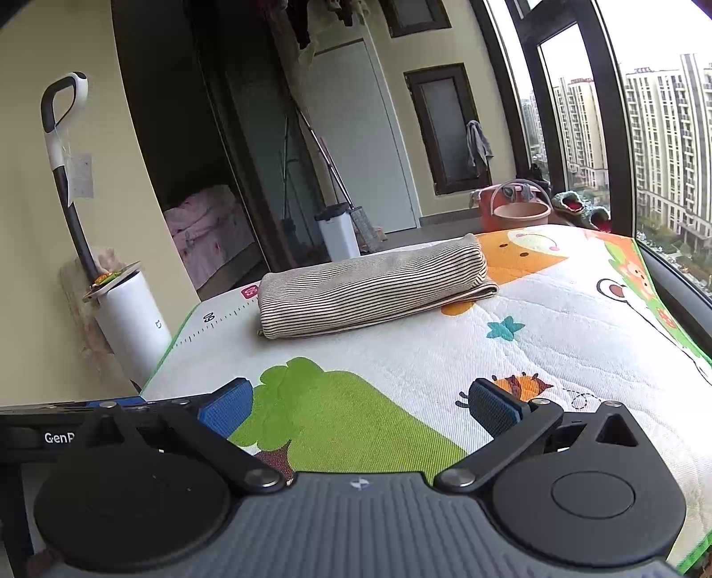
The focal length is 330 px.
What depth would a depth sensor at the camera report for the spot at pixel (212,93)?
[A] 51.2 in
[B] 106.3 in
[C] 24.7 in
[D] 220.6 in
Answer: A
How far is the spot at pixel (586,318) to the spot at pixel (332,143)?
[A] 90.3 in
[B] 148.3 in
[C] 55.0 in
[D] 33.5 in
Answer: A
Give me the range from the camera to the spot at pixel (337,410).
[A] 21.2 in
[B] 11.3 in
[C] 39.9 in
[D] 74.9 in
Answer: B
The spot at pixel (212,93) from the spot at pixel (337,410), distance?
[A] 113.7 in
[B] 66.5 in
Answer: B
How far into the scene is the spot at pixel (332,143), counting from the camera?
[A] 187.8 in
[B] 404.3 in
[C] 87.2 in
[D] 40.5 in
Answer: C
